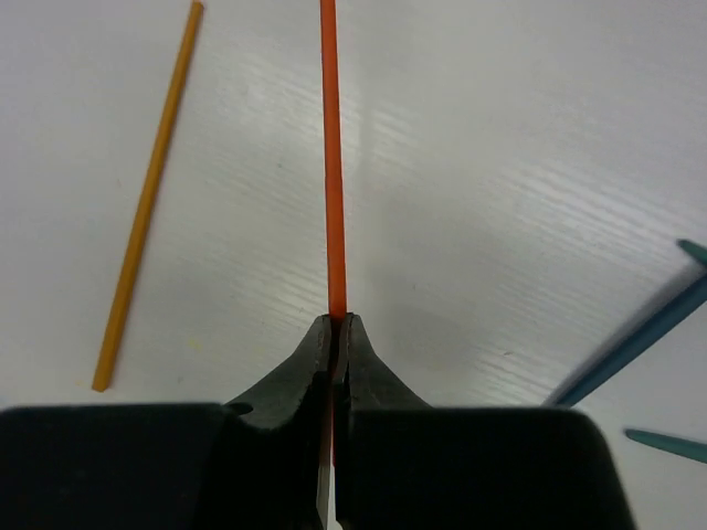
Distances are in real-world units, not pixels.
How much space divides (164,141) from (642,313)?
8.34 inches

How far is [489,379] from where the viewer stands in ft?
0.62

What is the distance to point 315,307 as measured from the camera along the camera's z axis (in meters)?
0.19

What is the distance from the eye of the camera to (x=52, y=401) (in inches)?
8.62

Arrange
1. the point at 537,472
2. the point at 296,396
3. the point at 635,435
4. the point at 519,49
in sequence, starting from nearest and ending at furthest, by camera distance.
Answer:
the point at 537,472 < the point at 296,396 < the point at 519,49 < the point at 635,435

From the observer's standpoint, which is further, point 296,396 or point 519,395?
point 519,395

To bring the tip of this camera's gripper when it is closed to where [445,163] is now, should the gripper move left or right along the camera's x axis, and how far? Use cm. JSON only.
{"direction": "right", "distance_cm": 4.1}

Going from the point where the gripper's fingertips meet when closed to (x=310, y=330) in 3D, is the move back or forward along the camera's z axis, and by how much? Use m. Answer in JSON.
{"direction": "back", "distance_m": 0.023}

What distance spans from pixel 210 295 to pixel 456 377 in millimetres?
116

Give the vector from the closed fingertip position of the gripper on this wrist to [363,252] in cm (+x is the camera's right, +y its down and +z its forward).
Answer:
(0.9, -2.6, 3.6)

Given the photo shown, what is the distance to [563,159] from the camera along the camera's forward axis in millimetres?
169

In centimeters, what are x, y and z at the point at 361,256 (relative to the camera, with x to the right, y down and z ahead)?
(0.3, -0.5, 18.6)

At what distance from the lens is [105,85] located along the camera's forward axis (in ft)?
0.61

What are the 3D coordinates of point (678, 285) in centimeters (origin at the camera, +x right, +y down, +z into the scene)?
(12.9, 0.7, 17.2)

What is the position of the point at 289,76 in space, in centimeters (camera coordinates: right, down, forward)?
(-2.7, -7.7, 17.6)

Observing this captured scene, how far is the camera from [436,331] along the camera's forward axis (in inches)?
7.42

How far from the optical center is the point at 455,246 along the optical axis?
18.1 cm

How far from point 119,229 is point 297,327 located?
0.303ft

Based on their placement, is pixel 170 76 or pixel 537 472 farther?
pixel 170 76

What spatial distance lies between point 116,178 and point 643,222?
0.727 feet

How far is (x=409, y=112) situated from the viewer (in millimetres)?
173

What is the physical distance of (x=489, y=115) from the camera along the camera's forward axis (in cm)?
16.9

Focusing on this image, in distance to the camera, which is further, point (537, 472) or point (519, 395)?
point (519, 395)

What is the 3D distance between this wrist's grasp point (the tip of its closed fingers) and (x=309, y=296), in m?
0.05

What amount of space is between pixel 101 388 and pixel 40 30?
0.16m

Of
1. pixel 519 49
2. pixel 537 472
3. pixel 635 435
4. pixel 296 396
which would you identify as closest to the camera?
pixel 537 472

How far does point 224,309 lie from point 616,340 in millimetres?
169
